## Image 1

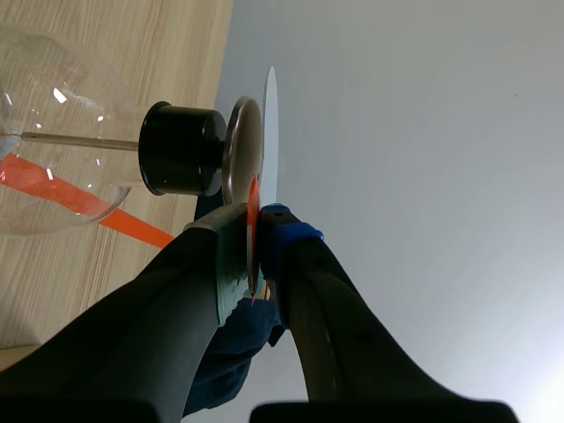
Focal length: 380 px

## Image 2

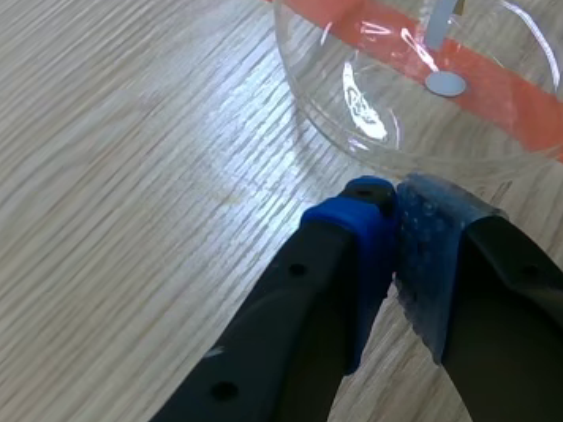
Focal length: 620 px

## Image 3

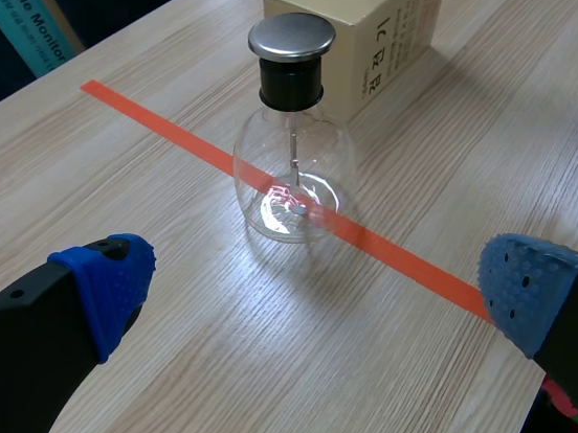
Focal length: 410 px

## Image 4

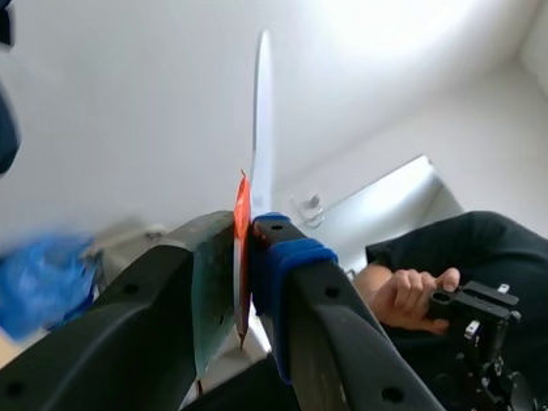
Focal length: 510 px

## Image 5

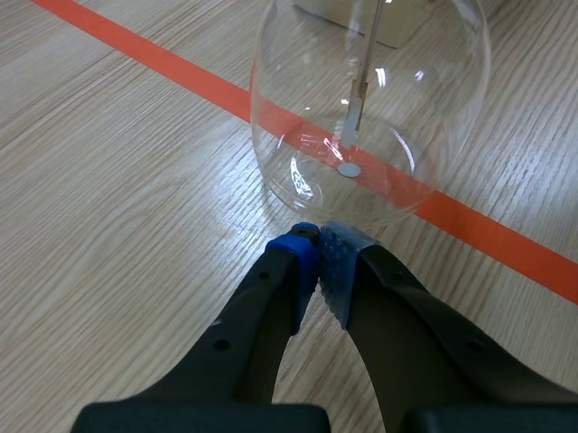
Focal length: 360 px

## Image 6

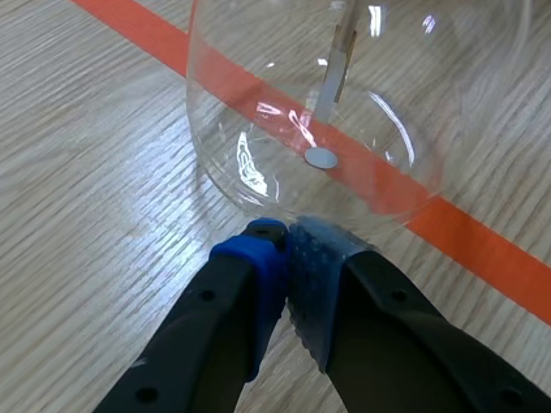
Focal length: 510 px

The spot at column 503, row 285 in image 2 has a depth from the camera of 103 millimetres.
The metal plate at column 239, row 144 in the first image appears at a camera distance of 144 millimetres.
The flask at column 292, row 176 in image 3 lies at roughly 281 millimetres from the camera.
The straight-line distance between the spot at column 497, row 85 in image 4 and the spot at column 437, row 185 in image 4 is 597 millimetres.
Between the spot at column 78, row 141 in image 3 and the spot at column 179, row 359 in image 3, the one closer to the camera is the spot at column 179, row 359 in image 3.
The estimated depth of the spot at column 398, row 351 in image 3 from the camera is 272 millimetres.
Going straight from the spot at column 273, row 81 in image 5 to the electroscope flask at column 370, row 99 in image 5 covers 61 millimetres.
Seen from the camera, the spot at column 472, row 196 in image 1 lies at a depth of 735 millimetres.
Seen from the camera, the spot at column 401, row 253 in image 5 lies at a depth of 166 millimetres.
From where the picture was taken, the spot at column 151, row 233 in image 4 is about 2180 millimetres away.
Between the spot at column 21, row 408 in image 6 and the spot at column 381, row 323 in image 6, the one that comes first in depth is the spot at column 381, row 323 in image 6.
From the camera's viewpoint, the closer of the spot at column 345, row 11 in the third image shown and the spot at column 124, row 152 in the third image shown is the spot at column 345, row 11 in the third image shown.
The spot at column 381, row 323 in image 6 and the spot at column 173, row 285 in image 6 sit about 74 millimetres from each other.
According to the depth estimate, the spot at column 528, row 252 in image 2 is 110 millimetres from the camera.
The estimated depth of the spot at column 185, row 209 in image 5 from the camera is 179 millimetres.
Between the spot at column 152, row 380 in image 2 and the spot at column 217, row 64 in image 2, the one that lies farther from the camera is the spot at column 217, row 64 in image 2.
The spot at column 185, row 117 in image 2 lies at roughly 187 millimetres from the camera.
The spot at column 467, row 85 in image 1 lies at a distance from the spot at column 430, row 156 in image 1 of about 143 millimetres.
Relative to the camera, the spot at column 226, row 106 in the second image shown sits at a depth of 187 millimetres.
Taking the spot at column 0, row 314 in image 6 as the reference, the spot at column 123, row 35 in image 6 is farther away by 71 millimetres.
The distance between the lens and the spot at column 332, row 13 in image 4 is 1625 millimetres.
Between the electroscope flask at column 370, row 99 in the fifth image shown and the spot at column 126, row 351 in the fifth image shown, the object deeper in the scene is the electroscope flask at column 370, row 99 in the fifth image shown.
